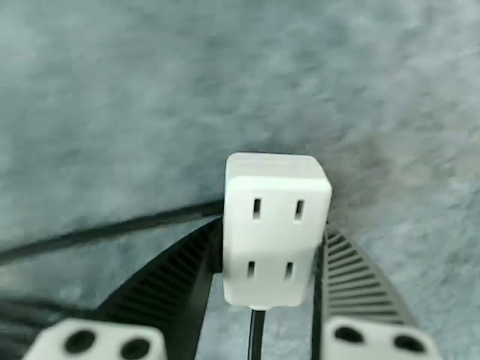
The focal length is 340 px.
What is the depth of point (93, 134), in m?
0.10
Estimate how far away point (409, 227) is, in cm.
13.3
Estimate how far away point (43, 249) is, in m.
0.12
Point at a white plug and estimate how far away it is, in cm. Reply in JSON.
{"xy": [277, 194], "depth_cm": 9.7}
